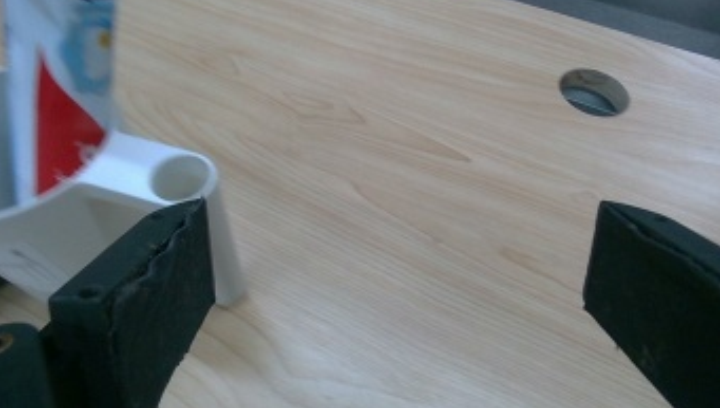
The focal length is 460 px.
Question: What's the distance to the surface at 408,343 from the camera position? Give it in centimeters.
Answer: 22.3 centimeters

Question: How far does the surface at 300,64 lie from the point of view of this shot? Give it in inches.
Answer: 13.1 inches

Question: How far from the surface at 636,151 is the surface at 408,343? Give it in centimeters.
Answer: 20.2 centimeters

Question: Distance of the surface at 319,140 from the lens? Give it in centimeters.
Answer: 29.3 centimeters

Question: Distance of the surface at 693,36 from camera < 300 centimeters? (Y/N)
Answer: Y

